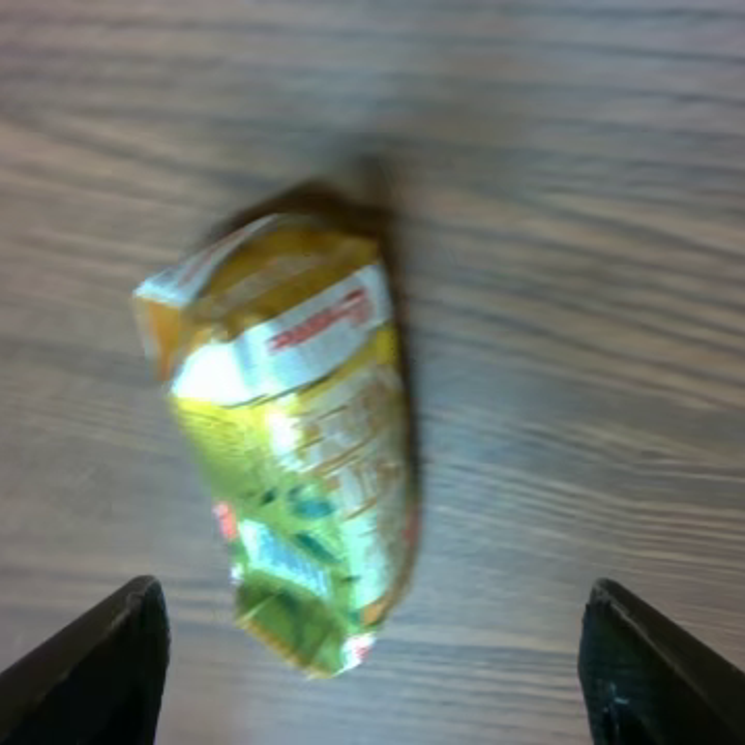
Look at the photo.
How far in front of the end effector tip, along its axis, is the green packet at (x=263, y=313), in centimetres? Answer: 7.1
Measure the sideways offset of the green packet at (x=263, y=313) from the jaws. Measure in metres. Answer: left 0.024
